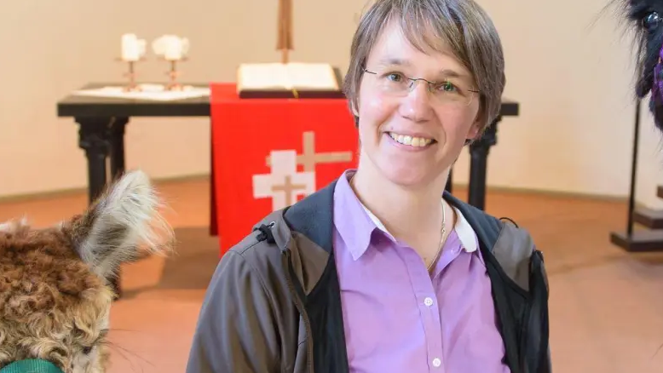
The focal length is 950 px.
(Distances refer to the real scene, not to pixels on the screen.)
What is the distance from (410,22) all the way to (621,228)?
5.39 m

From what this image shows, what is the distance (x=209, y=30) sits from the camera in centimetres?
770

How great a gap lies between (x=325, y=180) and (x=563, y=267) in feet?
5.38

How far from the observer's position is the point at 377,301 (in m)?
1.30

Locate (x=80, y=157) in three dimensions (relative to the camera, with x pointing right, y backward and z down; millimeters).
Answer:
(-1891, -7309, -209)

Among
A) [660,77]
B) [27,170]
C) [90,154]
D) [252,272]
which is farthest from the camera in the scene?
[27,170]

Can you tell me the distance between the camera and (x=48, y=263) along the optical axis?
1.29 metres

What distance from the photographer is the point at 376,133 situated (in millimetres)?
1295

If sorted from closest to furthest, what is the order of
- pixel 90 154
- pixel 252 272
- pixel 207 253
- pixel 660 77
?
pixel 252 272, pixel 660 77, pixel 90 154, pixel 207 253

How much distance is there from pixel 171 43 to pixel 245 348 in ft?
13.6

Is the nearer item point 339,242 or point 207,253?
point 339,242

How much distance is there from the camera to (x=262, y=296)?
1245 mm

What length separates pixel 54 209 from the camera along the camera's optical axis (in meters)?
6.61

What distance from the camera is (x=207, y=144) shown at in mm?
7986

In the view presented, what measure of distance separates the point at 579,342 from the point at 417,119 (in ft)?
10.4

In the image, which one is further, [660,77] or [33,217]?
[33,217]

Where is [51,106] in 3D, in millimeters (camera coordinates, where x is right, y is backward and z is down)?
(-2052, -7144, -578)

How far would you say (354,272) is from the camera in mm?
1306

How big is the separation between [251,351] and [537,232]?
5.23 m

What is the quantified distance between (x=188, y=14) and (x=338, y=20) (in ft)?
3.91

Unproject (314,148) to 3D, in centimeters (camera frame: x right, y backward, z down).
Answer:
(-8, -453, -18)

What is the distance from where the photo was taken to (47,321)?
49.3 inches

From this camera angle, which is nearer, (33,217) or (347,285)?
(347,285)
